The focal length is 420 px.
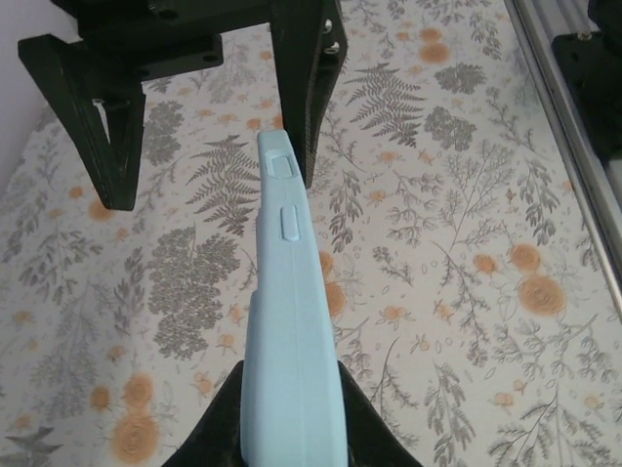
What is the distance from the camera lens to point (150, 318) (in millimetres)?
434

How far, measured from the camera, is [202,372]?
402mm

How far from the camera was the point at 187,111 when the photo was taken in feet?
1.915

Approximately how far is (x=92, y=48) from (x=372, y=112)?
1.332 feet

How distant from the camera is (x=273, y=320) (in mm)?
79

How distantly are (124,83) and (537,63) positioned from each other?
541 millimetres

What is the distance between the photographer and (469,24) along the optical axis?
24.00 inches

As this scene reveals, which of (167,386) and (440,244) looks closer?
(167,386)

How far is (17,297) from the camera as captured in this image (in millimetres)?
463

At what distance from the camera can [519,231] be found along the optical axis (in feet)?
1.456

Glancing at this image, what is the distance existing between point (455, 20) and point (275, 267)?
0.650 meters

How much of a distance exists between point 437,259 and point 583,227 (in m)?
0.149

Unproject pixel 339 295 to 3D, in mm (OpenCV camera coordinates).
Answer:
(27, 62, 427)

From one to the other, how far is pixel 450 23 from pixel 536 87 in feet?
0.534

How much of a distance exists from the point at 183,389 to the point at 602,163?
0.497 meters

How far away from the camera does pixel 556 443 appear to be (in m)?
0.349

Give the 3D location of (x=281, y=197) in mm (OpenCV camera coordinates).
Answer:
(-8, -10, 114)

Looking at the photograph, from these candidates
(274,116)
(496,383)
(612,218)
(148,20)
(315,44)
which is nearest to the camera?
(315,44)

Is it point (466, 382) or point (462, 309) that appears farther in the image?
point (462, 309)

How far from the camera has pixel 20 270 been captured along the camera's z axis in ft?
1.575

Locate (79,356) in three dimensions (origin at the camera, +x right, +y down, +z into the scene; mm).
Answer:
(-240, 127, 420)

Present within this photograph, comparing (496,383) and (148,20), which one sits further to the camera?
(496,383)

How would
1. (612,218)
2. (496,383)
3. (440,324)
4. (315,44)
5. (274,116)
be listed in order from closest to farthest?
(315,44), (496,383), (440,324), (612,218), (274,116)
